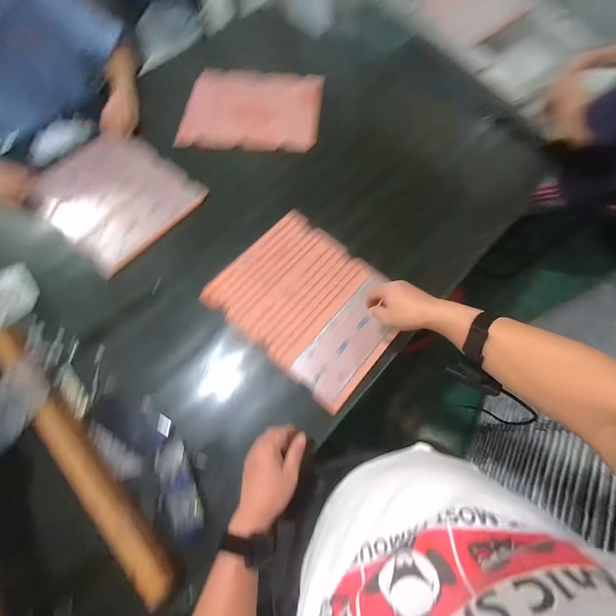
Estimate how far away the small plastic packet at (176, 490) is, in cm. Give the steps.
Opposite edges: (165, 442), (191, 539)
Actual span ≈ 17.4 cm
Apparent span = √((191 - 165)² + (539 - 442)²) = 100 px
Focal length ≈ 300 px
Depth = focal length · actual span / apparent span = 300 · 17.4 / 100 = 52.2 cm
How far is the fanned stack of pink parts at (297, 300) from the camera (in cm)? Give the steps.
Opposite edges: (243, 251), (373, 366)
Actual span ≈ 37.3 cm
Apparent span = √((373 - 243)² + (366 - 251)²) = 174 px
Depth = focal length · actual span / apparent span = 300 · 37.3 / 174 = 64.3 cm
